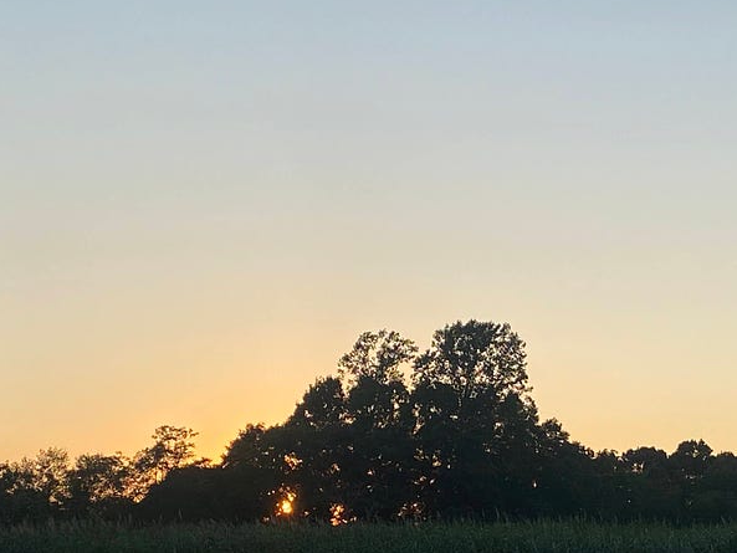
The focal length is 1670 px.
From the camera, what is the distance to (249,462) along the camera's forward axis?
233 feet

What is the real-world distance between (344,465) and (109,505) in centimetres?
1502

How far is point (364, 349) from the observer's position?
233 ft

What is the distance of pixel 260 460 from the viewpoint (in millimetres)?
71106

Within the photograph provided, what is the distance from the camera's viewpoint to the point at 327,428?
65944 millimetres

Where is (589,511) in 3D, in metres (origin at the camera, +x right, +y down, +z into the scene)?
(8.71, 9.25, 65.01)

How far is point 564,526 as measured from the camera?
27079 millimetres

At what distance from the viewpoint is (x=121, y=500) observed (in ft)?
263

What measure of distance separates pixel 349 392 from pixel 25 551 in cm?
4302

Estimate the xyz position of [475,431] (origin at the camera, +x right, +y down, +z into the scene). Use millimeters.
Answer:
(4144, 6033, 64480)

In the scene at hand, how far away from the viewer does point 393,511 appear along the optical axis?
63.5 meters

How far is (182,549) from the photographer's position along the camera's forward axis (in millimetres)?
25510

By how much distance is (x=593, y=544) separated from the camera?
76.2ft

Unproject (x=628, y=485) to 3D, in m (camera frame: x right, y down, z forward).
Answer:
(10.68, 8.59, 67.88)
